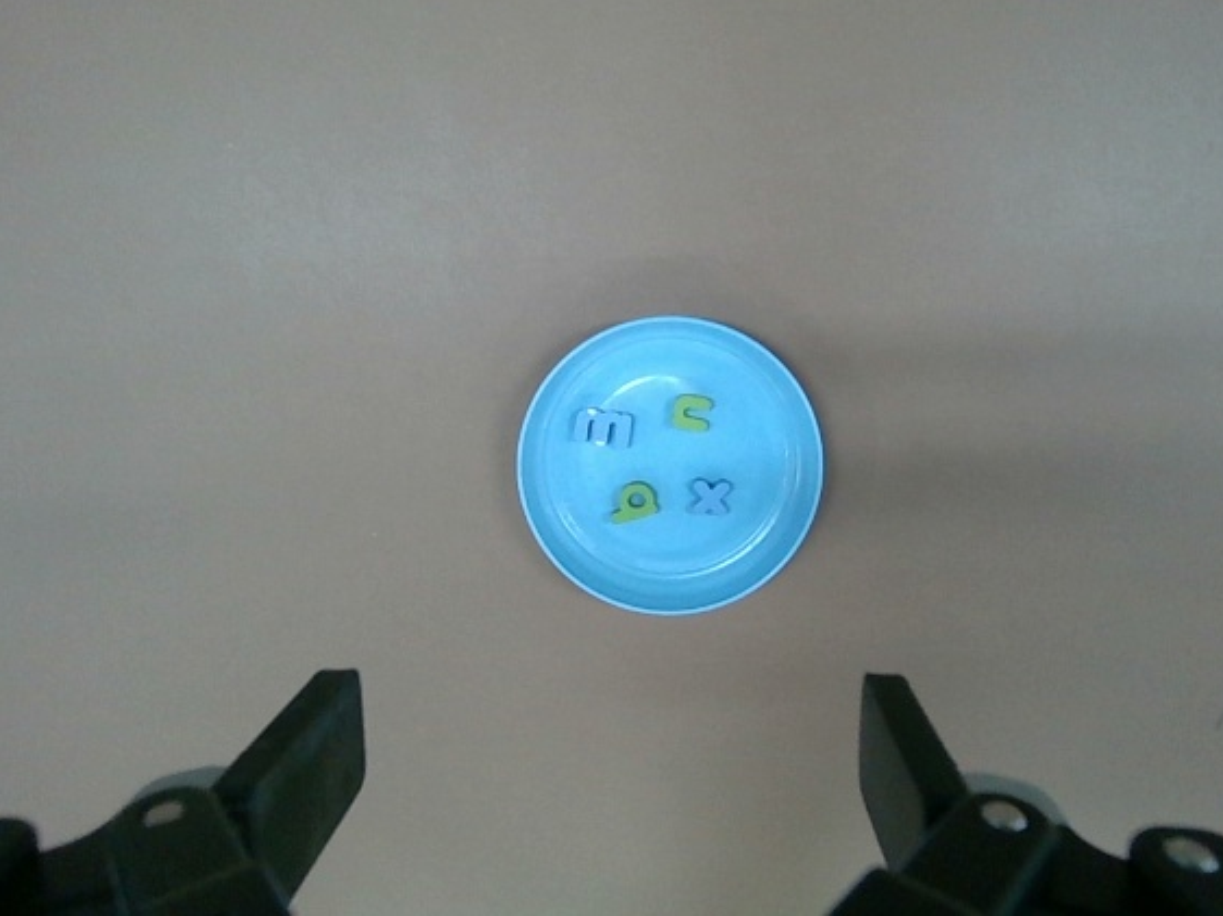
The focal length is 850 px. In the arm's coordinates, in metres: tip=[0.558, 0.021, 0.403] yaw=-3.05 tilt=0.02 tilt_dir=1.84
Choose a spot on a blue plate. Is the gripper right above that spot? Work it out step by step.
Blue plate: at (669, 449)
Going straight down, the gripper lands at: (647, 429)
Gap right in the picture ≈ 0.015 m
Gap up in the picture ≈ -0.014 m
Picture right, in the arm's axes = (cos(yaw), sin(yaw)) = (cos(-3.05), sin(-3.05)) = (-0.996, -0.091)
Picture up, in the arm's axes = (-sin(yaw), cos(yaw)) = (0.091, -0.996)
Move = gap right × picture right + gap up × picture up = 0.015 × (-0.996, -0.091) + (-0.014) × (0.091, -0.996) = (-0.016, 0.013) m
Target = tip + move = (0.558, 0.021) + (-0.016, 0.013) = (0.542, 0.034) m
Distance to move = √((-0.016)² + 0.013²) = 0.021 m
Lined up (within 0.02 m)? 0.021 ≥ 0.02, so no
